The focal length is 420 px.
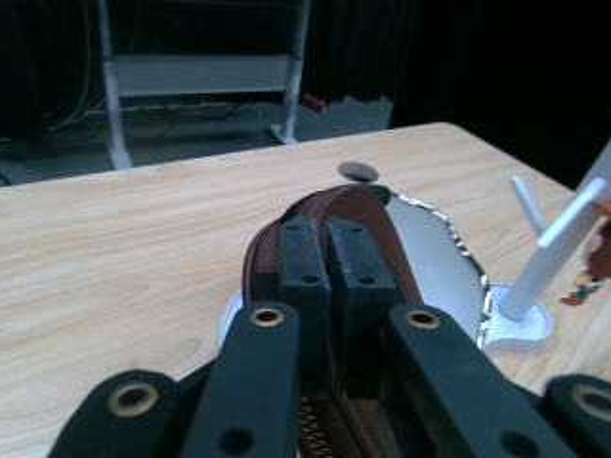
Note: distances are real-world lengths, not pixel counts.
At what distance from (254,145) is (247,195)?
1.56m

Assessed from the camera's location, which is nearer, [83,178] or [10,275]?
[10,275]

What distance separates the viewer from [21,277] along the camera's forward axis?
0.29m

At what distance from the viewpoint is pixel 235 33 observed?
1682mm

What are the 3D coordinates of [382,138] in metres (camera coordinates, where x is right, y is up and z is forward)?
(0.107, 0.127, 0.590)

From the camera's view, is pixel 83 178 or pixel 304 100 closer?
pixel 83 178

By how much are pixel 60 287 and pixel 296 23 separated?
5.350 ft

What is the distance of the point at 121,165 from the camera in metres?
1.61

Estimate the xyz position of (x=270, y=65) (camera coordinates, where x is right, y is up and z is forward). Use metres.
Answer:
(-0.153, 0.698, 1.764)

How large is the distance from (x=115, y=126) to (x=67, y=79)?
0.31m

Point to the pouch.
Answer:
[361,205]

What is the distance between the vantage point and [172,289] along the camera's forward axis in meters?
0.31

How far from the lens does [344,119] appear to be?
2.38 metres

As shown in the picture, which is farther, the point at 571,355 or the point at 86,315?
the point at 571,355

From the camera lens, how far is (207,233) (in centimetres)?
37.0

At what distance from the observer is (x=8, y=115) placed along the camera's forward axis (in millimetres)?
1360

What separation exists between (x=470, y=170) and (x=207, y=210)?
0.35 metres

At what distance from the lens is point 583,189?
10.05 inches
